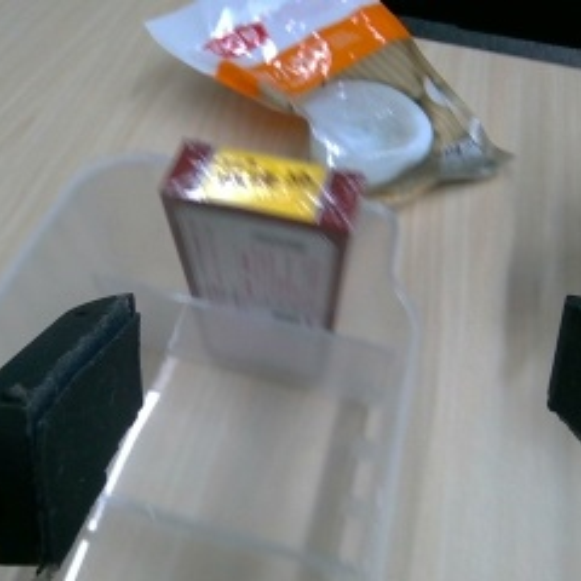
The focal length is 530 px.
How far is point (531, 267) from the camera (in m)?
0.301
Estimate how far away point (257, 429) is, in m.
0.244
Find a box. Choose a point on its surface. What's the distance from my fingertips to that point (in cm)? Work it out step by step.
Where the fingertips would meet: at (345, 325), depth ≈ 11.4 cm
Box: at (260, 209), depth ≈ 15.4 cm
Forward = object depth - fingertip depth = 15.4 - 11.4 = 4.0 cm
Right of the fingertips ≈ -2.1 cm
Down from the fingertips ≈ -3.1 cm
Distance = √(forward² + right² + down²) = √(4.0² + (-2.1)² + (-3.1)²) = 5.5 cm
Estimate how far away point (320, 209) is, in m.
0.155
